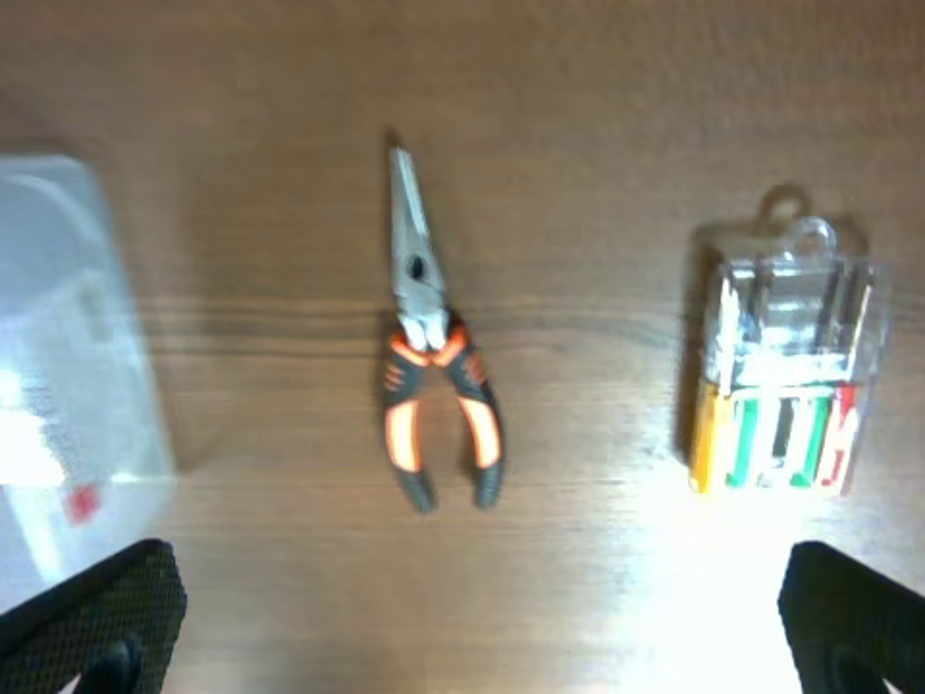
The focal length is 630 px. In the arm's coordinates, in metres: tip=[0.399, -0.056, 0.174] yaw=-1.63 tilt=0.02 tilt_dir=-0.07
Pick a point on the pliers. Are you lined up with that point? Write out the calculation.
Pliers: pixel (430, 340)
Spot straight below the gripper: (480, 256)
Gap right in the picture ~ -0.021 m
Gap up in the picture ~ -0.033 m
Picture right, in the arm's axes = (cos(yaw), sin(yaw)) = (cos(-1.63), sin(-1.63)) = (-0.059, -0.998)
Picture up, in the arm's axes = (-sin(yaw), cos(yaw)) = (0.998, -0.059)
Move = gap right * picture right + gap up * picture up = -0.021 * (-0.059, -0.998) + (-0.033) * (0.998, -0.059) = (-0.032, 0.023) m
New position = tip + move = (0.399, -0.056) + (-0.032, 0.023) = (0.367, -0.033) m
Distance to move = sqrt((-0.032)**2 + 0.023**2) = 0.039 m
Lined up (within 0.02 m)? 0.039 >= 0.02, so no
